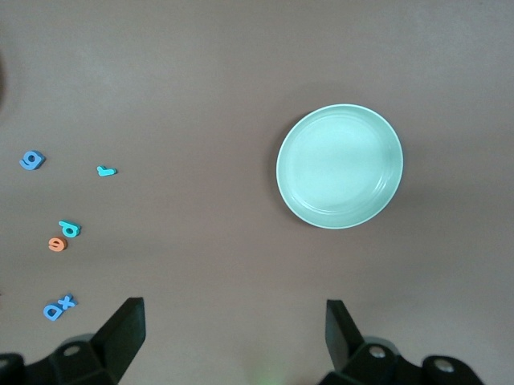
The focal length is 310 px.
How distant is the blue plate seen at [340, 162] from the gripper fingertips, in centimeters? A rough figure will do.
38 centimeters
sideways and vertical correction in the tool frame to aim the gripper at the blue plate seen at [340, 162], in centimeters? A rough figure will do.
right 15 centimeters, up 7 centimeters
